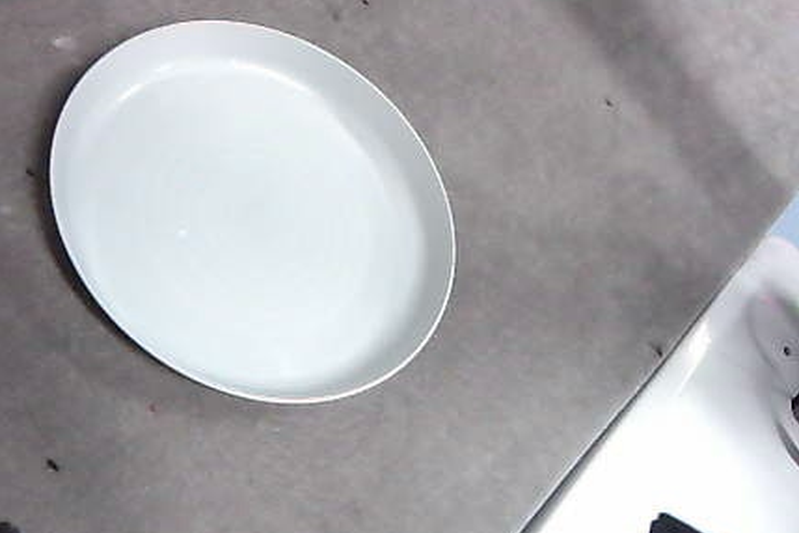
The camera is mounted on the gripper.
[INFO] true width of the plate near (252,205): 18.7 cm
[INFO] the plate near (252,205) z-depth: 38.7 cm
